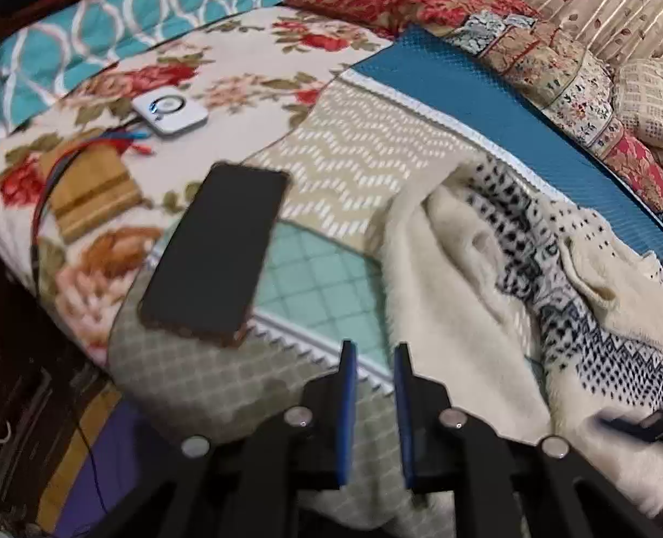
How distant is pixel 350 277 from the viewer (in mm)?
236

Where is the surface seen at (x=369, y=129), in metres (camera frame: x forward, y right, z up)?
(0.359, 0.041, 0.161)

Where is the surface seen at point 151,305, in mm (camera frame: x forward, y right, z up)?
(191, -116, -22)

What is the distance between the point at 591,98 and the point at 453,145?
1.709 ft

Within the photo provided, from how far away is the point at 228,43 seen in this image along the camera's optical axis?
1.445 ft

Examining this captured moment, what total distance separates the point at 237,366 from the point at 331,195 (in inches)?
6.34

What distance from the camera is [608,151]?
0.543 metres

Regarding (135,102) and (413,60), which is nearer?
(135,102)

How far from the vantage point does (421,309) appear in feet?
0.731

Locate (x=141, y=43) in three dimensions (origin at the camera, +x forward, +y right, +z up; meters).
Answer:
(0.366, -0.304, 0.343)

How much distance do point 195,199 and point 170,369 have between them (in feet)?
0.434

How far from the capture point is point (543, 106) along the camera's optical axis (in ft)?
1.881

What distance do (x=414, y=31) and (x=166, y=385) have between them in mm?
740

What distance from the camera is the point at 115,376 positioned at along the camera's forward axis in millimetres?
183

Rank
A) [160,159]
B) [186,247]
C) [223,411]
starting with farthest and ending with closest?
[160,159] > [186,247] > [223,411]

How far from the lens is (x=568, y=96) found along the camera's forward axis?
53.5 centimetres

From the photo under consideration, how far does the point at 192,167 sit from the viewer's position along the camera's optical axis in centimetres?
27.4

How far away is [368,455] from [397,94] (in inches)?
18.38

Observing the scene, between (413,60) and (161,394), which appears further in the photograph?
(413,60)

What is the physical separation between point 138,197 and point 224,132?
4.57 inches

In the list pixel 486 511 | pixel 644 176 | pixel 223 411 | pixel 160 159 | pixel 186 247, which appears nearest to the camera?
pixel 486 511

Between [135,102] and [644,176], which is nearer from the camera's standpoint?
[135,102]

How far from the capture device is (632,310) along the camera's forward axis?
29.7 centimetres
